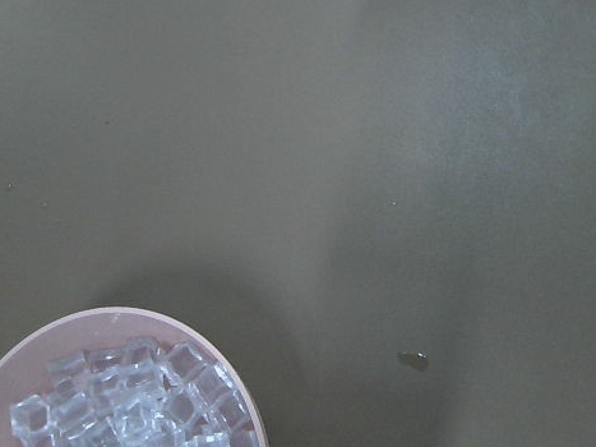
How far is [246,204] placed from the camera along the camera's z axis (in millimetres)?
468

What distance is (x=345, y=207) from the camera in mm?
452

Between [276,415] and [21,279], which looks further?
[21,279]

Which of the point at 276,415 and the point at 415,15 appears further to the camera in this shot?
the point at 415,15

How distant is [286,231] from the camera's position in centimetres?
45.5

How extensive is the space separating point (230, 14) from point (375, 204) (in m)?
0.222

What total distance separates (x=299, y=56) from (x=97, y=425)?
321mm

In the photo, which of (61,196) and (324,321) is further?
(61,196)

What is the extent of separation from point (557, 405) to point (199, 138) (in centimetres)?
33.3

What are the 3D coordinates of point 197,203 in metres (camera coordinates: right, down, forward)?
(-0.081, -0.016, 0.477)

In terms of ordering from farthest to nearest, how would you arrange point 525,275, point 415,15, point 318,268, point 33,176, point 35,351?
1. point 33,176
2. point 415,15
3. point 318,268
4. point 525,275
5. point 35,351

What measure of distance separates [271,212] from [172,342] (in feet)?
0.422

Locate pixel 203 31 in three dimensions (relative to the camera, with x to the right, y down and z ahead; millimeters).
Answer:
(-84, -171, 523)

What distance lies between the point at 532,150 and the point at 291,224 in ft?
0.618

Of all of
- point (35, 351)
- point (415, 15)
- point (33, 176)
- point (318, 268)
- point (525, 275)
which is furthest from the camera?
point (33, 176)

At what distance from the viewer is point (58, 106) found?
53.2 centimetres

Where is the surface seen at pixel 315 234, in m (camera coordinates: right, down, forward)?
(0.014, 0.008, 0.450)

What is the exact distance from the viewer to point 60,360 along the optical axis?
0.398 meters

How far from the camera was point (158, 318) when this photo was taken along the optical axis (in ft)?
1.171

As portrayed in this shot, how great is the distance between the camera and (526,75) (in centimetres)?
45.1

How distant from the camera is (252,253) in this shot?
45.6 cm

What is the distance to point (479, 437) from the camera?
0.389 m

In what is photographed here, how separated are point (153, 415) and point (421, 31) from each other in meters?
0.354
